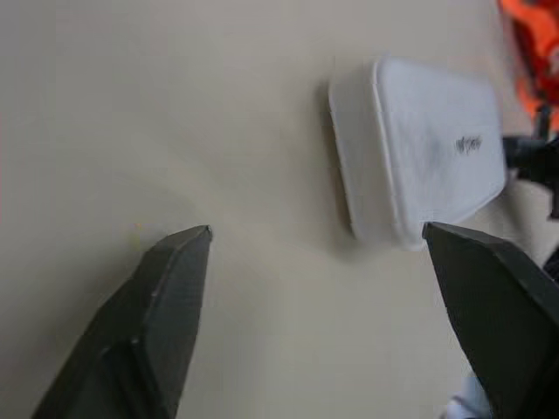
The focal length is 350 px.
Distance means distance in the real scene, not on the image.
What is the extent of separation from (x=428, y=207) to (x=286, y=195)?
6.0cm

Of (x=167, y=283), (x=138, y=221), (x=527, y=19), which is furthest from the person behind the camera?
(x=527, y=19)

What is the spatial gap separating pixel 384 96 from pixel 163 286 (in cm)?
10.6

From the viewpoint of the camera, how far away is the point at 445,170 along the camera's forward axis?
0.15m

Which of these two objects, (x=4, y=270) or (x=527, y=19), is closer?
(x=4, y=270)

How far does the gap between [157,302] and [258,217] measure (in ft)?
0.22

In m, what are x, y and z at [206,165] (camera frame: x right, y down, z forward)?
(-0.024, -0.015, 0.111)

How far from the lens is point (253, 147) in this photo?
12.6 centimetres

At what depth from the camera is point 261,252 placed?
123 millimetres

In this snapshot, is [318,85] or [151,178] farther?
[318,85]

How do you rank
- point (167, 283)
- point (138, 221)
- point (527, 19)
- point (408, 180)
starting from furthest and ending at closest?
point (527, 19) > point (408, 180) > point (138, 221) > point (167, 283)

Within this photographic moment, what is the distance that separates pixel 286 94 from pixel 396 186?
58 mm

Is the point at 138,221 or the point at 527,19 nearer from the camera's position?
the point at 138,221

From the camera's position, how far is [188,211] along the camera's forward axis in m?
0.10

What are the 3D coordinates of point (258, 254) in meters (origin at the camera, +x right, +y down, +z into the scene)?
(-0.007, 0.015, 0.122)

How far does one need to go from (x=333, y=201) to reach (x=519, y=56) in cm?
39.6

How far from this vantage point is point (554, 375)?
56 mm

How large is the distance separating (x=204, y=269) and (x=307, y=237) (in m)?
0.06

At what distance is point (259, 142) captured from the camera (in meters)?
0.13

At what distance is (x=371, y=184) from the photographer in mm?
136

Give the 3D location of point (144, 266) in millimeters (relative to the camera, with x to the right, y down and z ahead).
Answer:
(-27, 11, 69)

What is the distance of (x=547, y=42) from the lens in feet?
1.36

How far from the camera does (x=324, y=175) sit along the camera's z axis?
5.94 inches
